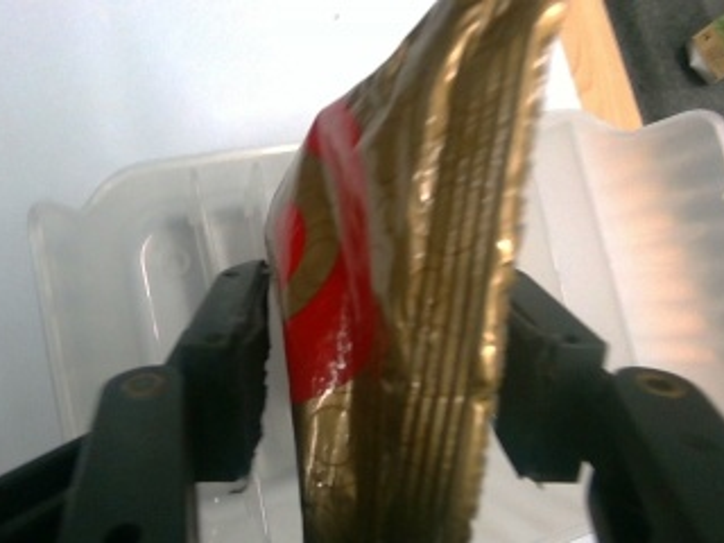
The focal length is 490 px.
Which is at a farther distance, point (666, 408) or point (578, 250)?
point (578, 250)

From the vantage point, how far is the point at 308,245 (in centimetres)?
6.9

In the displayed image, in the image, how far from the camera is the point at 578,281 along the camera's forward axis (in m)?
0.258

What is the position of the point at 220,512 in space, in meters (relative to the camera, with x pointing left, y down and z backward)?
(0.062, 0.106, -0.210)

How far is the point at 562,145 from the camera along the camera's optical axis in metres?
0.235

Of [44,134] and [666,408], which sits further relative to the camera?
[44,134]

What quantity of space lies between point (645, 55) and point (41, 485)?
142.6 centimetres

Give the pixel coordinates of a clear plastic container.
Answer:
[661, 261]

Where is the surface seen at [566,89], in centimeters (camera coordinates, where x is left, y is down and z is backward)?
(-11.8, -10.6, -29.3)

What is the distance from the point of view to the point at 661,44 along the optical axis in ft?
3.943

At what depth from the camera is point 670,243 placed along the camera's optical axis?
0.723 feet

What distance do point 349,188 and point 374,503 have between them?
0.131 ft

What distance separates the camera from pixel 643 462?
58 millimetres

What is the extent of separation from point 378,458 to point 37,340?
194 millimetres

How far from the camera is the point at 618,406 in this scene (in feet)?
0.218

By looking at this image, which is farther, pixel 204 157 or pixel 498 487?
pixel 498 487

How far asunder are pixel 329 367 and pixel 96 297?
0.180 metres

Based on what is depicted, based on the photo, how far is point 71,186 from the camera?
0.208 metres
